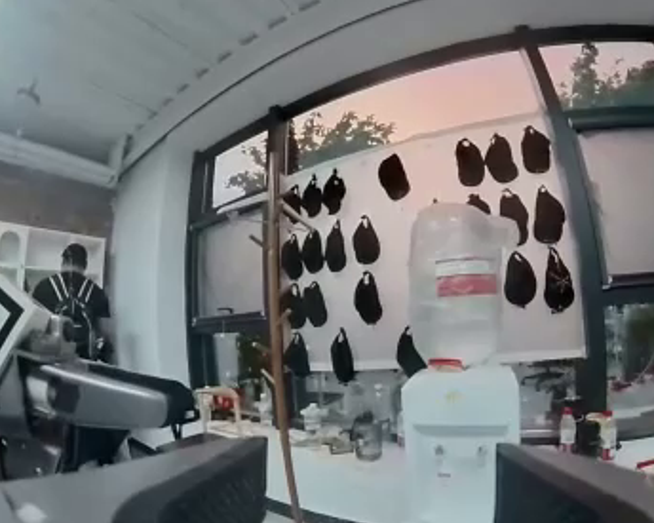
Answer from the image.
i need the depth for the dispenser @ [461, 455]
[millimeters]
The camera is 591 mm from the dispenser @ [461, 455].
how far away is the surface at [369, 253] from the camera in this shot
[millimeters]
Roughly 1547 mm.
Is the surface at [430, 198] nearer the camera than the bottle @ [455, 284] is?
No.
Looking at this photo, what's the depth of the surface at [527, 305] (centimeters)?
107.0 cm.
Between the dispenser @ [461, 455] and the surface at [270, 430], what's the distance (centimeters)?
Just about 132.7 cm.
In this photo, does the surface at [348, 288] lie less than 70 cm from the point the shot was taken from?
No.
